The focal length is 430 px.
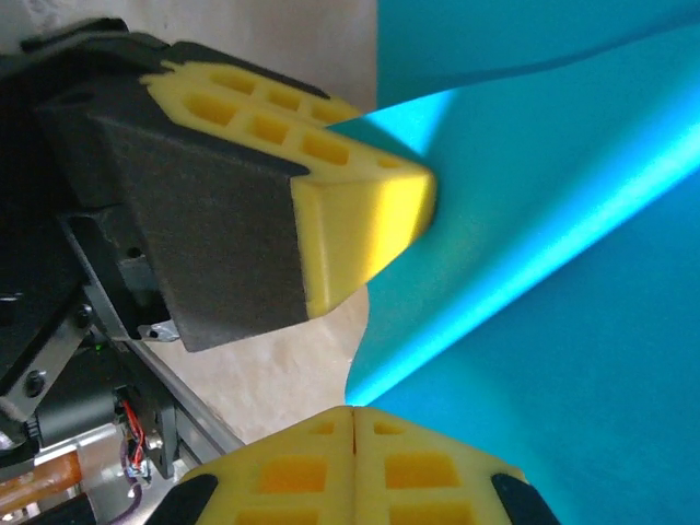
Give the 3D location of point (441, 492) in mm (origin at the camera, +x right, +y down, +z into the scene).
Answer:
(13, 32, 60)

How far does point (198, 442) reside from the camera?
10.63 inches

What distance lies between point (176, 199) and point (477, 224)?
6.2 cm

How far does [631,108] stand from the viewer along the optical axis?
0.232 ft

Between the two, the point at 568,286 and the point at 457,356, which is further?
the point at 457,356

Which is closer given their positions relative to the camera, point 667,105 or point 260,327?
point 667,105

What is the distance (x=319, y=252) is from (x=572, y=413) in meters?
0.065

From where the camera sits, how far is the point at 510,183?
8.8cm

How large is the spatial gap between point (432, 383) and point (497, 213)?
0.174 feet

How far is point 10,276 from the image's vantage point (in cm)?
7.9

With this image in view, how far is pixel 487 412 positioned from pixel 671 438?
39 mm

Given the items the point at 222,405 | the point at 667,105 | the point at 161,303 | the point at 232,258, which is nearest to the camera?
the point at 667,105

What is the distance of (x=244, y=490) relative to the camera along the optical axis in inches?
2.38

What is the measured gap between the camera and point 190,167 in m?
0.074

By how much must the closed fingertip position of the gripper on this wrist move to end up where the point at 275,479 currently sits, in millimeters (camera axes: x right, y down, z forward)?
(-13, 0, -22)

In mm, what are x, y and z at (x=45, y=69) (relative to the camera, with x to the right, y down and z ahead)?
(-58, -38, 81)

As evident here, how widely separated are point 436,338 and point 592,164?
52mm

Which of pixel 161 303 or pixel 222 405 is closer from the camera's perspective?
pixel 161 303

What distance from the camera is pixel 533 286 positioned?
8.9cm

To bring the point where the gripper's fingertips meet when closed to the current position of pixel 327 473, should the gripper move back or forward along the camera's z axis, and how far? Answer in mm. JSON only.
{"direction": "back", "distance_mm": 28}

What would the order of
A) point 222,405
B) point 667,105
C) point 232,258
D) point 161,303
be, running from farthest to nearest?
1. point 222,405
2. point 161,303
3. point 232,258
4. point 667,105

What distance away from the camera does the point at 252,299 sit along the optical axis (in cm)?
9.3

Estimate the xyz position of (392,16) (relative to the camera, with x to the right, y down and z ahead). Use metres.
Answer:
(0.011, -0.063, 0.108)

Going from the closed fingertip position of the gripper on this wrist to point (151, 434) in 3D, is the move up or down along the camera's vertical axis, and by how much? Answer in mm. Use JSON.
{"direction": "down", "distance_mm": 86}

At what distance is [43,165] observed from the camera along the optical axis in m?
0.080

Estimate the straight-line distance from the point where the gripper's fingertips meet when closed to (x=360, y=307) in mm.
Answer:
49
